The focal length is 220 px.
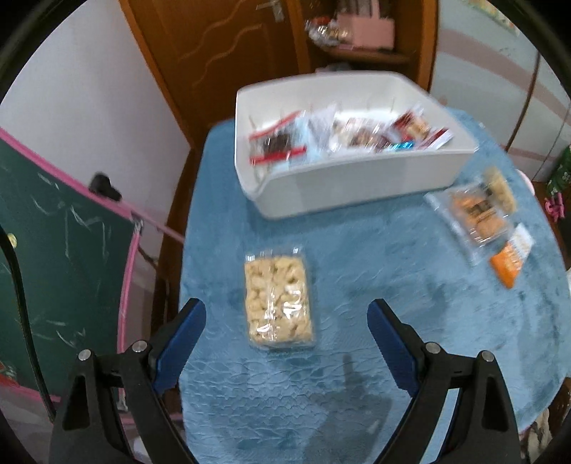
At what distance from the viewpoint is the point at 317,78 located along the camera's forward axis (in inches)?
12.14

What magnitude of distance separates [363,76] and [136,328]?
1.131 metres

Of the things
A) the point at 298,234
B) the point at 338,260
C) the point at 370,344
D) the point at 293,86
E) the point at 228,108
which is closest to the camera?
the point at 370,344

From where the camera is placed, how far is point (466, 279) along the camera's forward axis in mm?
194

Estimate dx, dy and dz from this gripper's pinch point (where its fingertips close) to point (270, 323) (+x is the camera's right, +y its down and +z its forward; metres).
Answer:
(-0.011, 0.039, 0.059)

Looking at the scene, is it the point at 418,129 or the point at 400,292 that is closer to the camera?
the point at 400,292

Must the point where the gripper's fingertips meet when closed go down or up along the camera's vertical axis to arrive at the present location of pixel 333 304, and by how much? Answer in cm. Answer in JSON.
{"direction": "down", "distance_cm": 2.9}

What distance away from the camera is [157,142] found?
3.331 feet

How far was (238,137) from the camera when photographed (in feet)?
0.797

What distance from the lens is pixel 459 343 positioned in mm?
164

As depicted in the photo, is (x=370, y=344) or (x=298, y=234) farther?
(x=298, y=234)

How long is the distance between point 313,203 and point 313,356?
0.167 meters

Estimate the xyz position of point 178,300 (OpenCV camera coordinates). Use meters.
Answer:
(-0.518, 0.288, 0.972)

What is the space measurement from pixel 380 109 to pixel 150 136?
1.147m

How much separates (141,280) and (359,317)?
965 millimetres

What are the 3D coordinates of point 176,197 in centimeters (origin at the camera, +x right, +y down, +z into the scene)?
(-65.2, -27.1, 120.3)

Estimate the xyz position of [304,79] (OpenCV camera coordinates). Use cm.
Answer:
(3.7, -28.7, 30.9)

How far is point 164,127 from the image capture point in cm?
107.0

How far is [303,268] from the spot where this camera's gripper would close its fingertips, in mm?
87

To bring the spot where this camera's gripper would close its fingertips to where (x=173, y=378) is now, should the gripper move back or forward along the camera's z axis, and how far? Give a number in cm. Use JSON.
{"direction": "back", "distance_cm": 6.2}

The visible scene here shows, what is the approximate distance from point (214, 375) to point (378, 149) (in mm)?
359

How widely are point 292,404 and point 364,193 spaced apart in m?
0.245

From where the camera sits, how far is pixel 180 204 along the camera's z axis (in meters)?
1.233

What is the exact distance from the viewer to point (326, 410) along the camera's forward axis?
0.164m

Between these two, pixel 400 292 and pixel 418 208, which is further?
pixel 418 208

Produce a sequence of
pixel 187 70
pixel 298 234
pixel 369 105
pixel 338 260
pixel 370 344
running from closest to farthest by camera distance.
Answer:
1. pixel 370 344
2. pixel 338 260
3. pixel 298 234
4. pixel 369 105
5. pixel 187 70

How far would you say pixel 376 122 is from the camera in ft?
1.114
